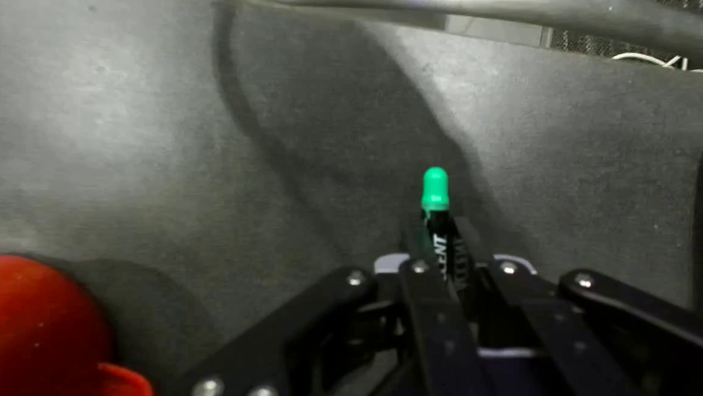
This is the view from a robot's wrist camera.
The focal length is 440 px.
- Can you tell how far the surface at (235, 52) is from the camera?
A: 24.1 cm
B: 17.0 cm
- B
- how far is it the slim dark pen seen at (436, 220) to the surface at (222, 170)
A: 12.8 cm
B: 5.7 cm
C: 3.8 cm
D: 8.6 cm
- D
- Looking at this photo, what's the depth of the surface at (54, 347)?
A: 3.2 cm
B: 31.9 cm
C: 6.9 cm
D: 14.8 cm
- D
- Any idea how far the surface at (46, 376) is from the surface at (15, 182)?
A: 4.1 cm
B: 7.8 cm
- B
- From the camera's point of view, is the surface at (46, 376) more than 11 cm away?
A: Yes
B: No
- A
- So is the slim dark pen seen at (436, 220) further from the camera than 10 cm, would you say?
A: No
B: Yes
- B
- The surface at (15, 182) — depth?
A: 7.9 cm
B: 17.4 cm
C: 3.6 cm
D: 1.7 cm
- B
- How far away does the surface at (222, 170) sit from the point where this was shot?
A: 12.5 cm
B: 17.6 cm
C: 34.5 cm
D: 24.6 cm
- B
